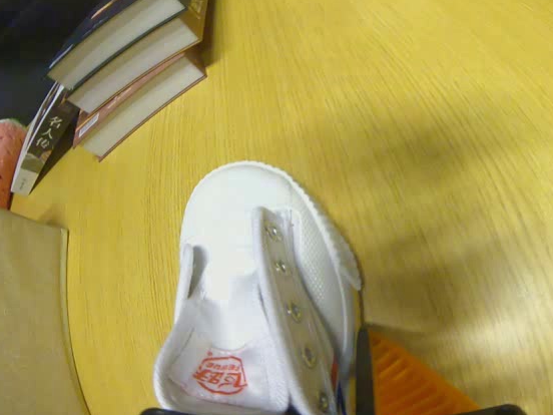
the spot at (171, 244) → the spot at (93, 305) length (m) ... 0.134
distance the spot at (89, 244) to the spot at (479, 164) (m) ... 0.351
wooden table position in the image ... (485, 135)
